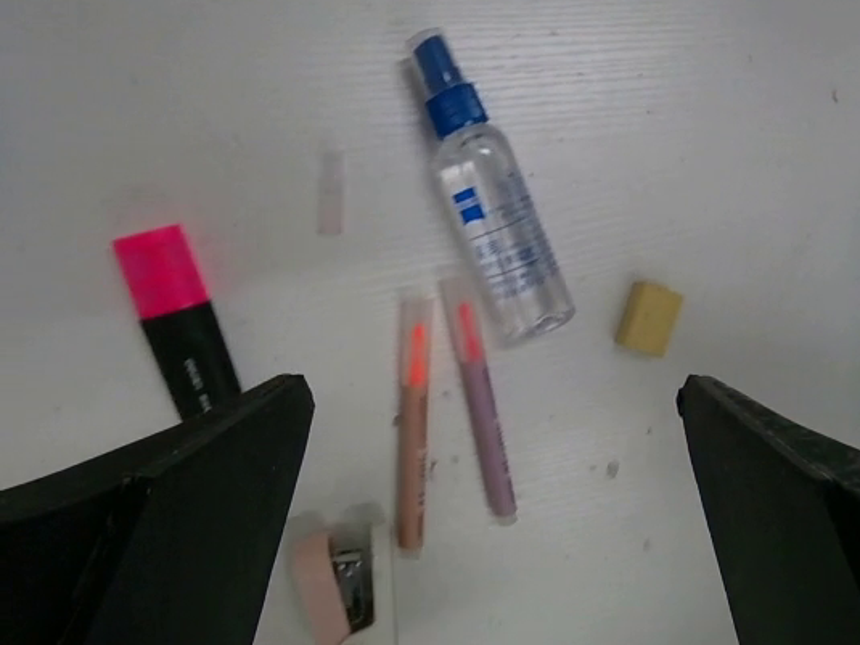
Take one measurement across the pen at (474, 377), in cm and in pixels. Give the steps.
Physical size ≈ 11.6 cm
Edges: (454, 277), (503, 521)
Size in pixels = √((503 - 454)² + (521 - 277)²) = 249 px
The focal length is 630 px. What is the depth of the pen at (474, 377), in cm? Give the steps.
Distance = focal length · physical size / size in pixels = 630 · 11.6 / 249 = 29.3 cm
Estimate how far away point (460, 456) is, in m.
0.293
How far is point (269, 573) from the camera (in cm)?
12.8
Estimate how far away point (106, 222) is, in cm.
24.7
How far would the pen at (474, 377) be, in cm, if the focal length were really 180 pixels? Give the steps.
Distance = focal length · physical size / size in pixels = 180 · 11.6 / 249 = 8.4 cm
